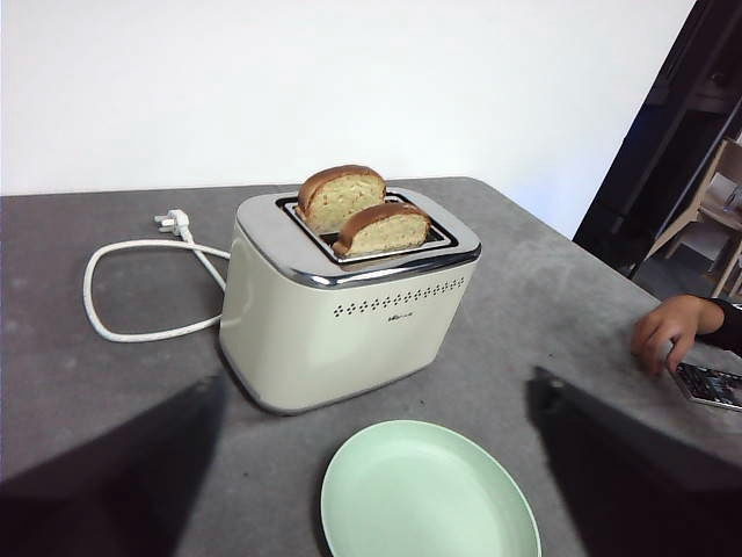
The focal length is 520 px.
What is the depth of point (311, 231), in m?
0.491
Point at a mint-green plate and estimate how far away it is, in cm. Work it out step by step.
Location: (410, 490)
Endpoints: (322, 489), (518, 489)
Span in pixels = 518 − 322 = 196 px
Physical span ≈ 18.5 cm
Distance = focal length × physical span ÷ span in pixels = 520 × 18.5 ÷ 196 = 49.1 cm
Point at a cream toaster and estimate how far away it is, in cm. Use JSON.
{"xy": [322, 327], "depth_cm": 46.4}
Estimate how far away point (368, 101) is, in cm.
98.5
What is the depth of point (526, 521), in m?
0.481
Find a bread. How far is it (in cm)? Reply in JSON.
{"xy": [339, 192], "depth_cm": 52.2}
